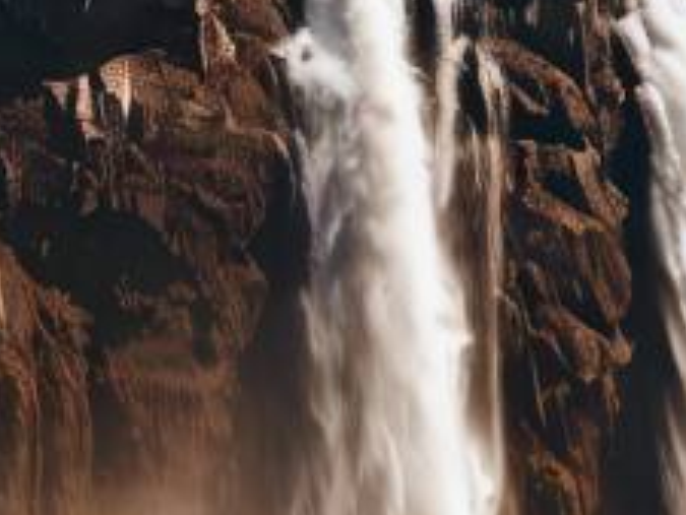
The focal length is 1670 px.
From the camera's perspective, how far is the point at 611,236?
32.0m

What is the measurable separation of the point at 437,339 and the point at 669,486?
5.30 meters

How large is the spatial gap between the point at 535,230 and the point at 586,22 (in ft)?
16.5

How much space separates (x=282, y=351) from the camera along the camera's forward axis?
91.8 ft

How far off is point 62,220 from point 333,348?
4967mm

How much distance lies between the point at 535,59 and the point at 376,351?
305 inches

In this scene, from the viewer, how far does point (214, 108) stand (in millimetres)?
28939

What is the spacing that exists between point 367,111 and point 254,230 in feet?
9.98

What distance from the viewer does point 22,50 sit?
28.1 m

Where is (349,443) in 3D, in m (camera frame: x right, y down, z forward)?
(0.10, 3.04, 27.23)

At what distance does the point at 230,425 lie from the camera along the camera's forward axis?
89.6ft

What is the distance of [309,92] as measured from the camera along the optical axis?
29.8 meters

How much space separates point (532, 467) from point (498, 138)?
20.4ft

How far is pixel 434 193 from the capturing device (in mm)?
29842

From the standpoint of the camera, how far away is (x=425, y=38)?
31352mm

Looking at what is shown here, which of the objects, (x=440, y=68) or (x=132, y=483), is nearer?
(x=132, y=483)

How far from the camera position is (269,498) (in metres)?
27.0

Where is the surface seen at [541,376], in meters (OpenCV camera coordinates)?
(3.53, 2.13, 30.01)

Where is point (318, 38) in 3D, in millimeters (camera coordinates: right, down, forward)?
(-454, -3927, 30415)
